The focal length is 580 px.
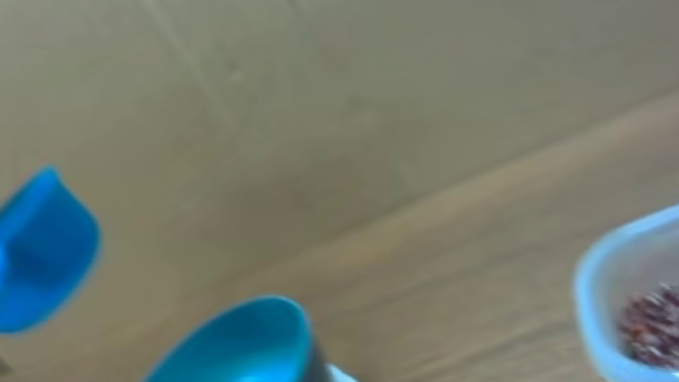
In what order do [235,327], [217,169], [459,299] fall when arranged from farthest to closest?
[217,169] > [459,299] > [235,327]

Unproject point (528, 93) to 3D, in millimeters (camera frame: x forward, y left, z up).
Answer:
(595, -182, 94)

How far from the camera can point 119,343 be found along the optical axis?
796mm

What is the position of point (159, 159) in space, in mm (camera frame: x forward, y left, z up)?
(698, 224, 40)

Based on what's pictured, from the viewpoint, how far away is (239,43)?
0.62 meters

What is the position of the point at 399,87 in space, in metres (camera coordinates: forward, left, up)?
(0.612, -0.059, 0.104)

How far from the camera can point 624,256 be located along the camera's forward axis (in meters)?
0.33

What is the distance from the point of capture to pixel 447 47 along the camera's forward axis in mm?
585

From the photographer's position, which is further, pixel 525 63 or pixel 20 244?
pixel 525 63

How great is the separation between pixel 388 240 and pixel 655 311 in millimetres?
322

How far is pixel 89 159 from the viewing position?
2.346 ft

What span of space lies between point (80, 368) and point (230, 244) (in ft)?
1.03

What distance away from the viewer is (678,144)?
19.62 inches

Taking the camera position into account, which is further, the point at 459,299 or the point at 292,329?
the point at 459,299

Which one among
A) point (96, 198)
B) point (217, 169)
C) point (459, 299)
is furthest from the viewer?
point (96, 198)

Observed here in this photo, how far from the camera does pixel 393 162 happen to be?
65.3 centimetres

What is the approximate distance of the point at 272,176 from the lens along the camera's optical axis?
2.248 feet

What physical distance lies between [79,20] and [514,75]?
0.47 metres

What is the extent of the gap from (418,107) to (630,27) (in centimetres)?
19.5

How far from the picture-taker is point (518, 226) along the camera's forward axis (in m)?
0.52

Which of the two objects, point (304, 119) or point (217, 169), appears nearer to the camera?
point (304, 119)

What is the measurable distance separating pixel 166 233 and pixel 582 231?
0.51m

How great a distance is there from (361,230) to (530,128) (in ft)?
0.68
